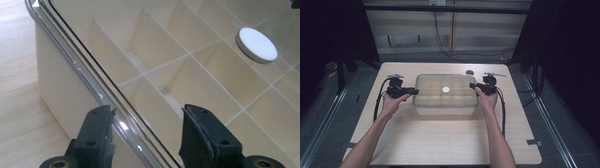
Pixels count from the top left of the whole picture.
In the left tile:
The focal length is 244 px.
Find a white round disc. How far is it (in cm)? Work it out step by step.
Location: (255, 44)
Opposite edges: (240, 29), (271, 61)
Apparent size = sqrt((271 - 240)**2 + (61 - 29)**2) = 45 px
Real size ~ 3.5 cm
Distance = focal length * real size / apparent size = 244 * 3.5 / 45 = 19.0 cm
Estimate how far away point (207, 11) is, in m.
0.30
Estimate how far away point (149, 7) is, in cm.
22.9
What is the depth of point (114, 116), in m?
0.10
